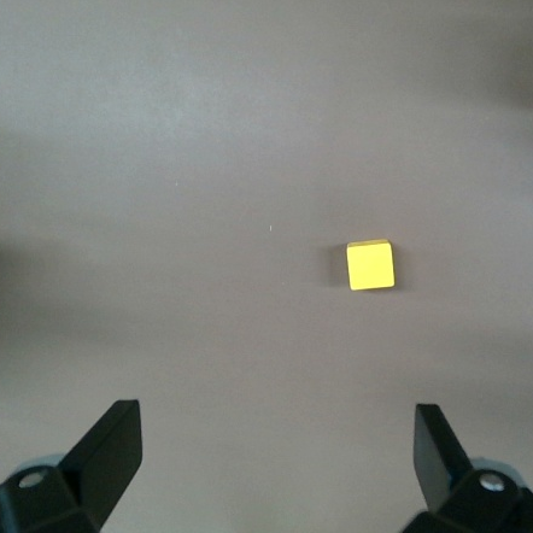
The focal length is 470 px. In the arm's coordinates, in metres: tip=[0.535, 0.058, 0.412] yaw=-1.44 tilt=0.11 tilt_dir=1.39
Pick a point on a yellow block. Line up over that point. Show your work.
Yellow block: pixel (370, 258)
Spot straight below the gripper: (335, 265)
Error right in the image ≈ 0.041 m
Error up in the image ≈ 0.015 m
Image right, in the arm's axes = (cos(yaw), sin(yaw)) = (cos(-1.44), sin(-1.44)) = (0.130, -0.991)
Image up, in the arm's axes = (-sin(yaw), cos(yaw)) = (0.991, 0.130)
Move = error right · image right + error up · image up = 0.041 · (0.130, -0.991) + 0.015 · (0.991, 0.130) = (0.020, -0.039) m
New position = tip + move = (0.535, 0.058) + (0.020, -0.039) = (0.555, 0.019) m
Length of the move = √(0.020² + (-0.039)²) = 0.044 m
Lined up before the move (within 0.02 m)? 0.044 ≥ 0.02, so no
